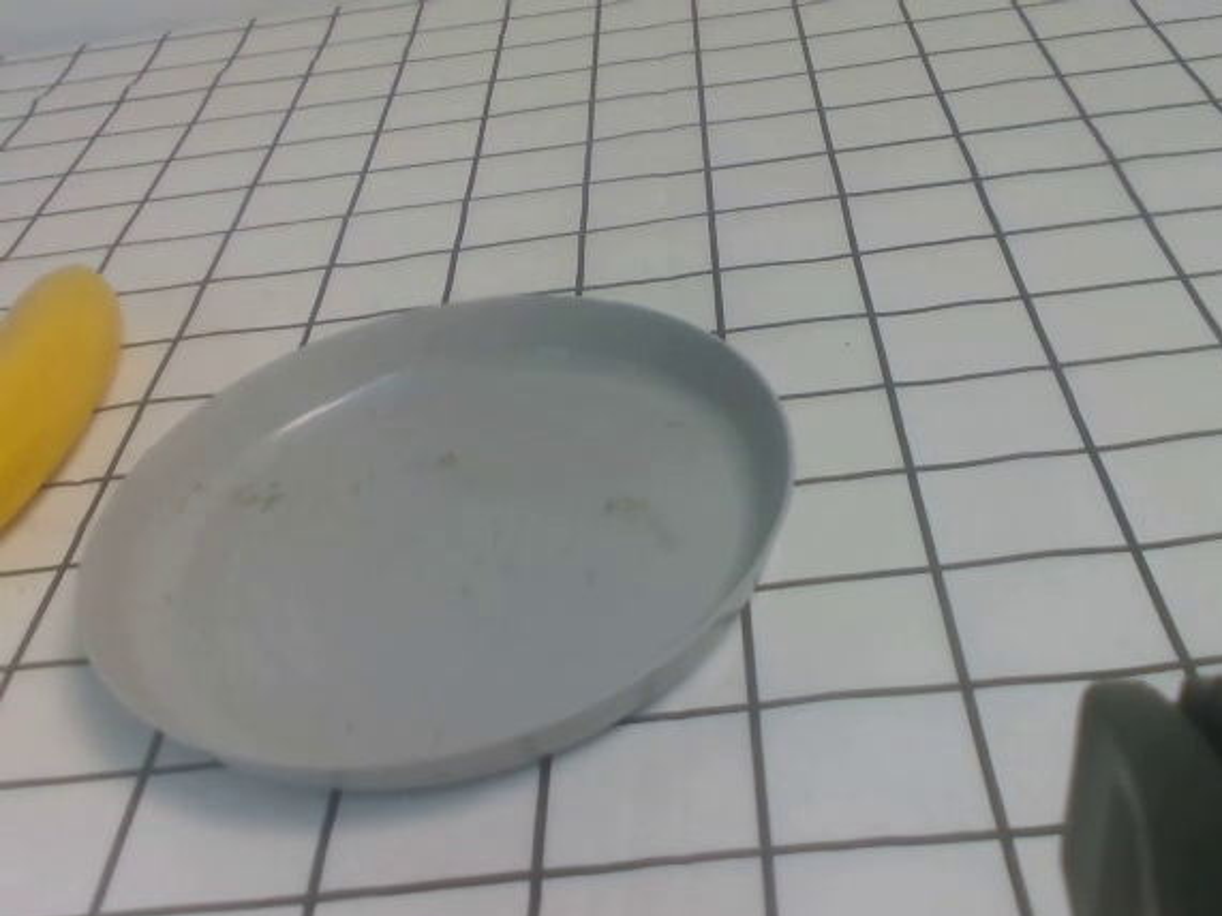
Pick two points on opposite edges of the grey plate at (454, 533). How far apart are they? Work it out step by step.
Physical span ≈ 18.7 cm
Edges: (93, 661), (786, 431)
Span in pixels = √((786 - 93)² + (661 - 431)²) = 730 px
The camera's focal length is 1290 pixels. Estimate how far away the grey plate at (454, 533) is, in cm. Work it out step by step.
Depth = focal length · physical span / span in pixels = 1290 · 18.7 / 730 = 33.0 cm
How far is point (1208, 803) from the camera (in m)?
0.089
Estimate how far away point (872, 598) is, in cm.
32.2
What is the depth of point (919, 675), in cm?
30.2
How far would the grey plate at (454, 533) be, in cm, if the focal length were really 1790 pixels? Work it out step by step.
Depth = focal length · physical span / span in pixels = 1790 · 18.7 / 730 = 45.9 cm
